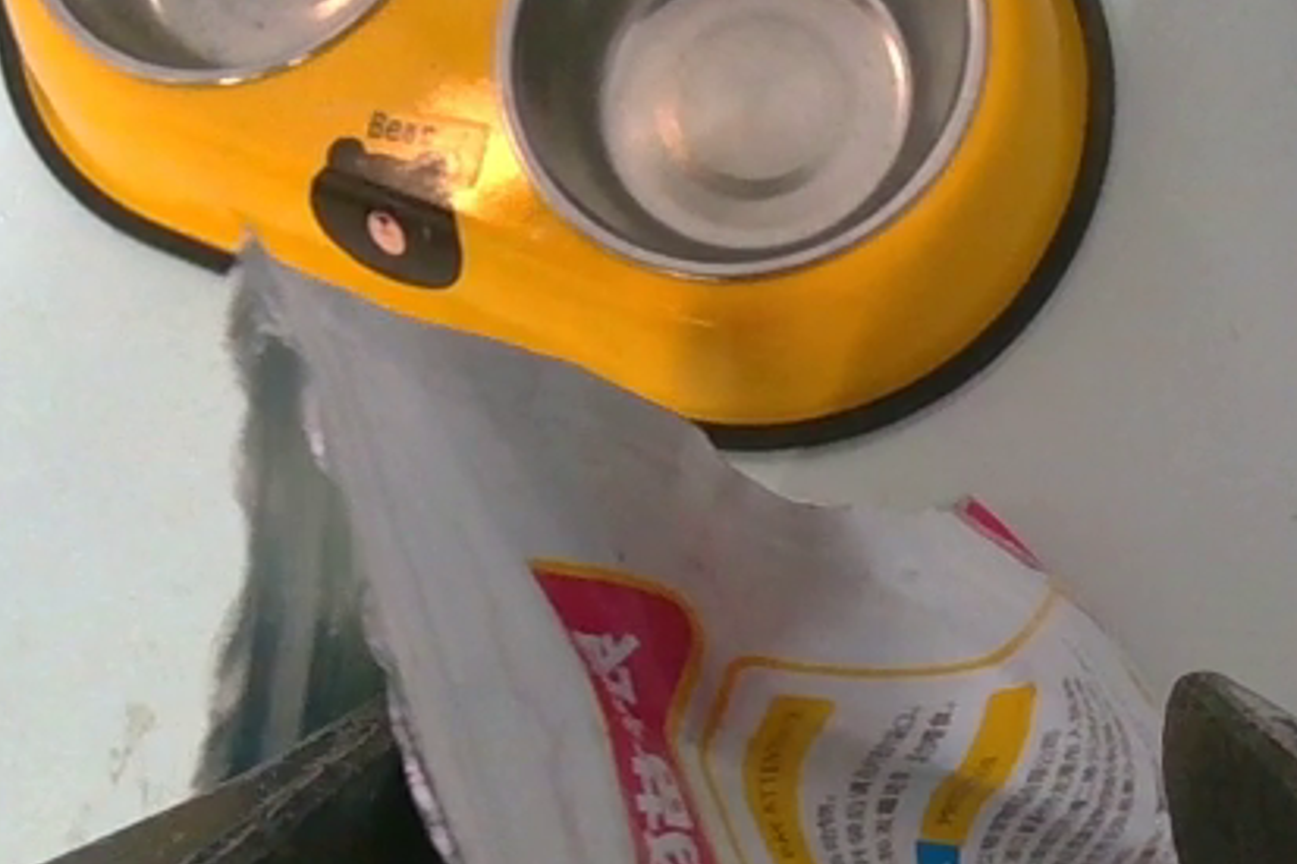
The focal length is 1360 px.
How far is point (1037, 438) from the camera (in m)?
0.399
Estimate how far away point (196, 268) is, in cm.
43.7
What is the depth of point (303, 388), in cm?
13.2
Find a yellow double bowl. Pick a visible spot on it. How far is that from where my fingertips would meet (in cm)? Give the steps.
Where the fingertips would meet: pixel (808, 702), depth ≈ 14.9 cm
Yellow double bowl: pixel (613, 64), depth ≈ 41.7 cm
Forward = object depth - fingertip depth = 41.7 - 14.9 = 26.8 cm
Right of the fingertips ≈ -6.2 cm
Down from the fingertips ≈ -16.4 cm
Total distance = √(forward² + right² + down²) = √(26.8² + (-6.2)² + (-16.4)²) = 32.0 cm
